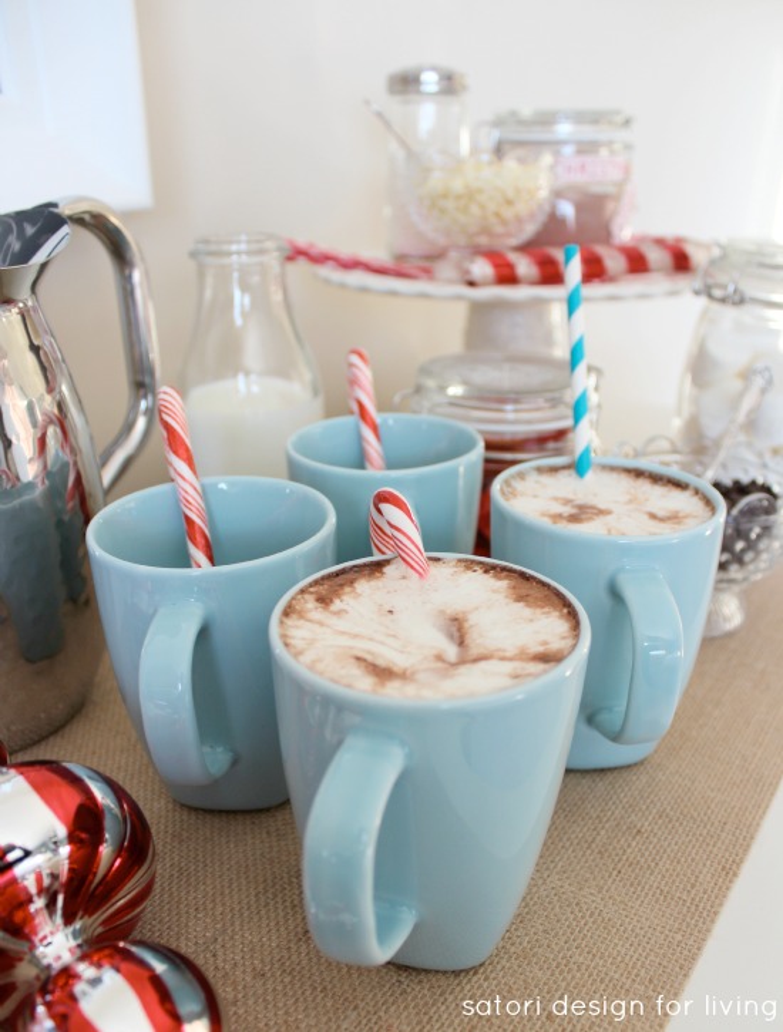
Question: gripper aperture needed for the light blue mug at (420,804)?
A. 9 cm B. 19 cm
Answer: A. 9 cm

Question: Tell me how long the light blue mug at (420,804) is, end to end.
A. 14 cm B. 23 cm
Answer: A. 14 cm

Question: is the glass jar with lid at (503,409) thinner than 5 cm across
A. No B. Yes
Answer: A. No

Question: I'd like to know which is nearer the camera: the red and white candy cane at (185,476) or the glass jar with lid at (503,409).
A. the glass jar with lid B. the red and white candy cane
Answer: B. the red and white candy cane

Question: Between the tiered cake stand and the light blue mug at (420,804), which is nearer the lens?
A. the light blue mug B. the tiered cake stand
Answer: A. the light blue mug

